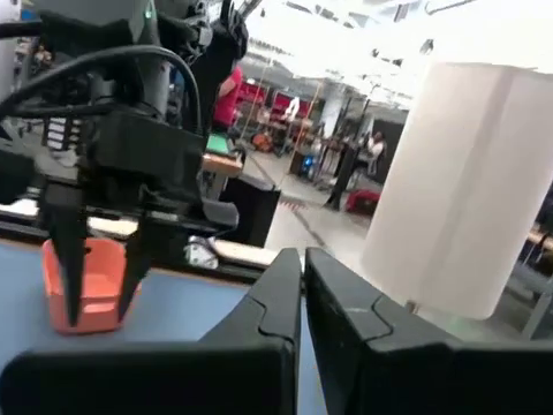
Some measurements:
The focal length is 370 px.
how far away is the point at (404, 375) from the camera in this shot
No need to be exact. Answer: That's 5 cm.
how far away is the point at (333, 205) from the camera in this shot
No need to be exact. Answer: That's 544 cm.
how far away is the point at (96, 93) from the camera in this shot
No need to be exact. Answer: That's 25 cm.
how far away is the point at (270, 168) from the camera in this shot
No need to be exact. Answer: That's 540 cm.
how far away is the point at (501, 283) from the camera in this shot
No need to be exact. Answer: That's 40 cm.
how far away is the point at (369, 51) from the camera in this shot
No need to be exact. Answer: That's 519 cm.
